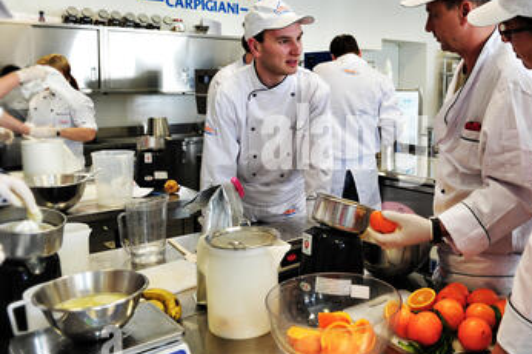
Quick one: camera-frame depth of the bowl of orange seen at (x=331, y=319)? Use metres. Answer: approximately 1.410 metres
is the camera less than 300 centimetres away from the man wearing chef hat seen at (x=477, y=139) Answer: yep
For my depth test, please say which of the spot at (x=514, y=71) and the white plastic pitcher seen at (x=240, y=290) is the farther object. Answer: the spot at (x=514, y=71)
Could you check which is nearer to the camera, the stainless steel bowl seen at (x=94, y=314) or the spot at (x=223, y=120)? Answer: the stainless steel bowl seen at (x=94, y=314)
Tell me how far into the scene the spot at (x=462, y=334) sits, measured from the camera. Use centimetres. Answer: approximately 141.5 centimetres
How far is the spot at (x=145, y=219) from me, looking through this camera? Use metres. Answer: approximately 1.934 metres
